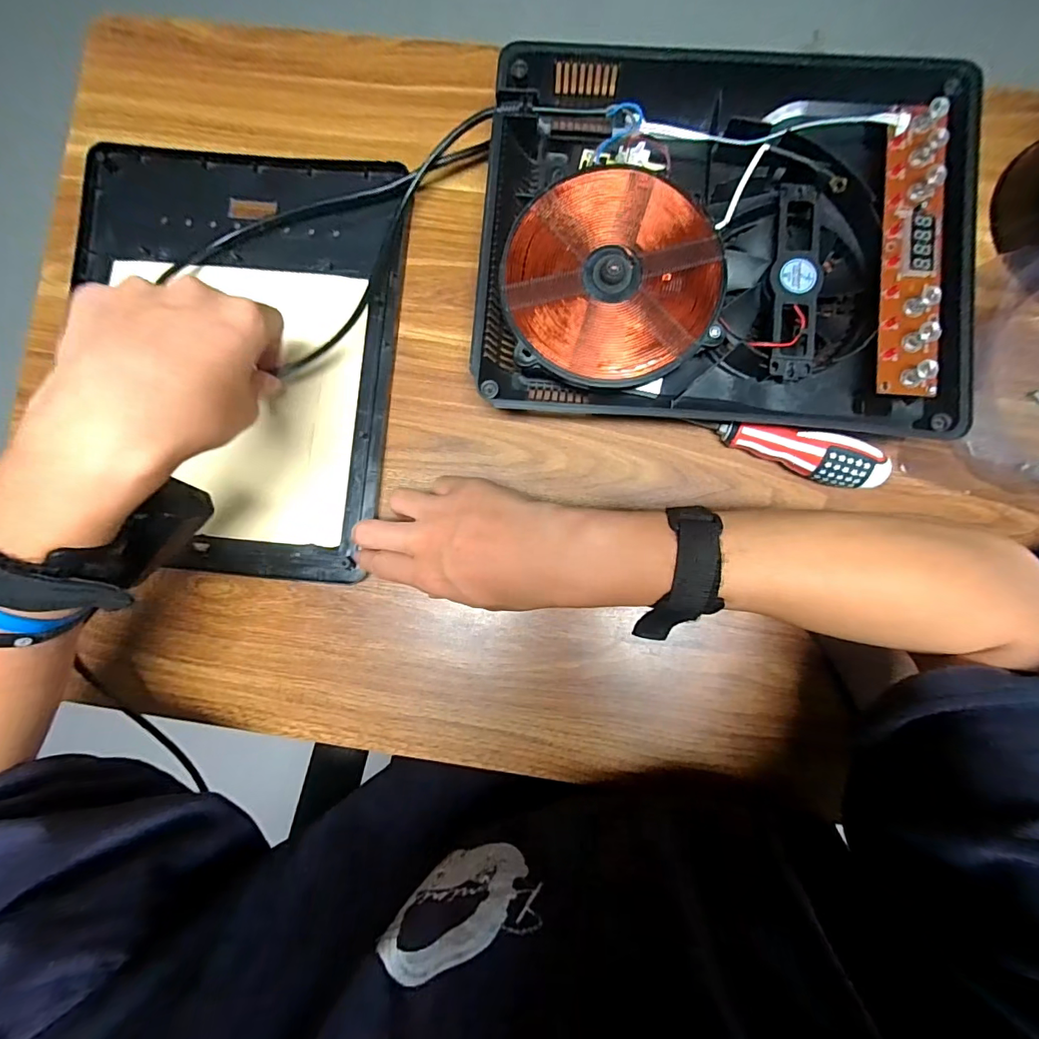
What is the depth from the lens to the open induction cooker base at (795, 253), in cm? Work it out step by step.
Edge pixels: (479, 249), (975, 249)
Actual span across the line of sight ≈ 38.0 cm
Span in the image = 975 − 479 = 496 px
Focal length ≈ 460 px
Distance = focal length × actual span ÷ span in the image = 460 × 38.0 ÷ 496 = 35.2 cm
